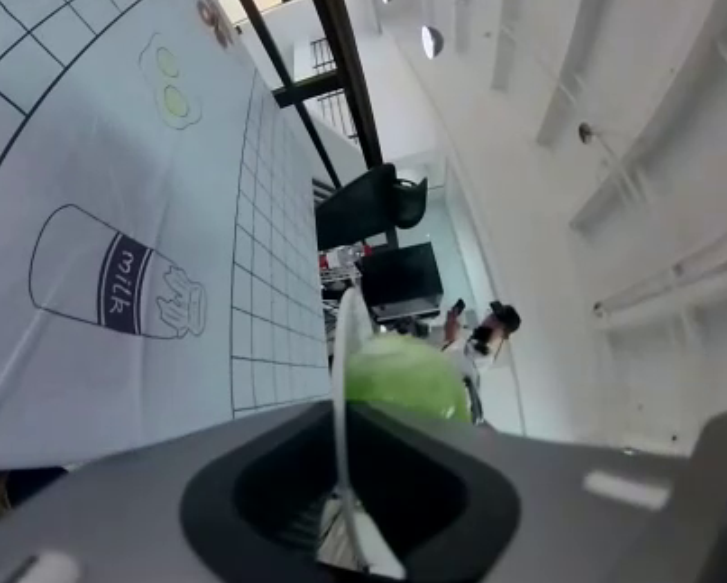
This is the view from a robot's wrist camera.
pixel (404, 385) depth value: 12 cm
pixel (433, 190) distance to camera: 500 cm
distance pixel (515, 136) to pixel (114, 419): 497 cm
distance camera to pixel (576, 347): 324 cm
